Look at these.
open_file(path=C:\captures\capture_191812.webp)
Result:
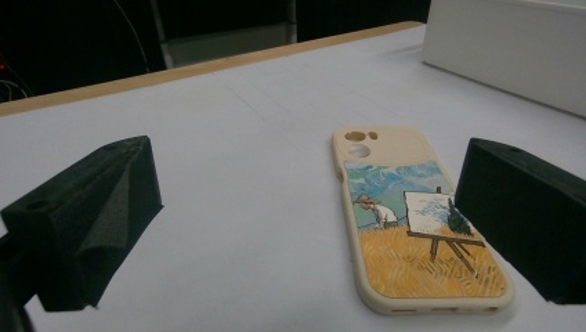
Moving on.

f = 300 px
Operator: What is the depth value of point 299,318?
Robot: 15.4 centimeters
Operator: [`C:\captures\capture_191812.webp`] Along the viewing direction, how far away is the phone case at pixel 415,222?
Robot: 18.7 centimeters
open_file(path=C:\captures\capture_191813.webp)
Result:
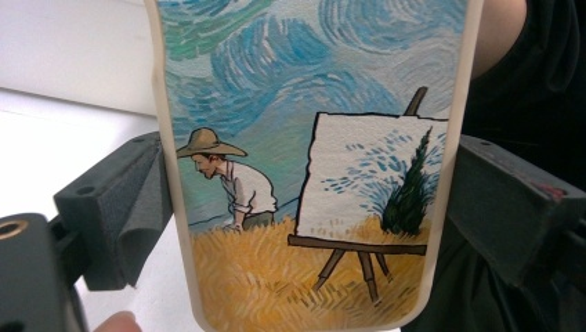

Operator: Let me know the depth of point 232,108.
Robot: 7.0 centimeters
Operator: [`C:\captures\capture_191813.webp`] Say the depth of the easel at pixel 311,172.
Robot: 7.5 centimeters
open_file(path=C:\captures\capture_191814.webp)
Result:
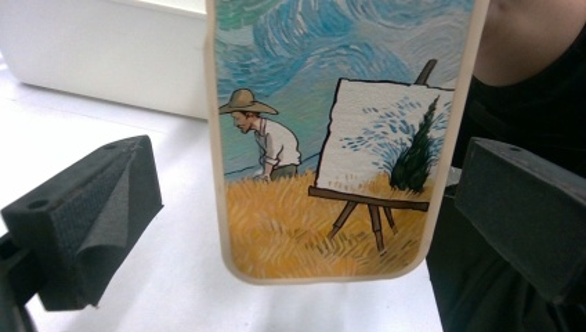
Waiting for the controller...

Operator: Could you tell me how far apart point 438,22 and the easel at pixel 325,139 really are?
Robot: 4.4 centimeters
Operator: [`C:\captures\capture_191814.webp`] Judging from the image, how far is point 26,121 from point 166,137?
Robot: 11.0 centimeters
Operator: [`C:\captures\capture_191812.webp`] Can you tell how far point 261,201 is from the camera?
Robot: 22.0 centimeters
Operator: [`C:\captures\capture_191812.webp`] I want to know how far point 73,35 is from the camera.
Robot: 136.0 centimeters
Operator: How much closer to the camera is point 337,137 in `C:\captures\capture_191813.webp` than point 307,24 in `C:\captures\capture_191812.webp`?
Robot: 175.0 centimeters
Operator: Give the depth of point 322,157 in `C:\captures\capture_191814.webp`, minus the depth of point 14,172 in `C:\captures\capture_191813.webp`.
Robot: -9.1 centimeters
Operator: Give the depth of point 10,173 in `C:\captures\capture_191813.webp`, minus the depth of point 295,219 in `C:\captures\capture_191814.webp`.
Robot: 8.3 centimeters
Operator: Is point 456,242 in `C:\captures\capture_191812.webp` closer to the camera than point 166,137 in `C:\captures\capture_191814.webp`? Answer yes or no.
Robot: yes
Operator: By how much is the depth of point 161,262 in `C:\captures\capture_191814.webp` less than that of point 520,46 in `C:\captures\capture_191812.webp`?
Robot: 15.7 centimeters
